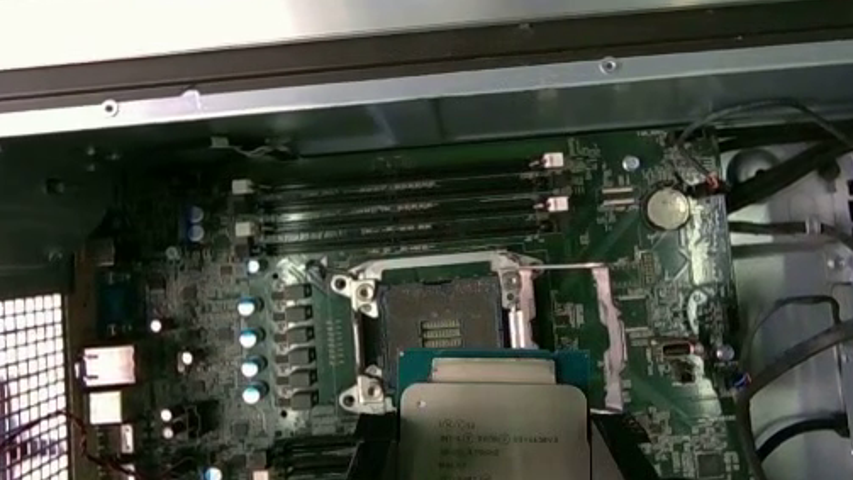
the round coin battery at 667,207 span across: 0.024 meters
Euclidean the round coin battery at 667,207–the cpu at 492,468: 0.205 meters
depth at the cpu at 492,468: 0.146 meters
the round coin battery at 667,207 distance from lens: 0.321 meters
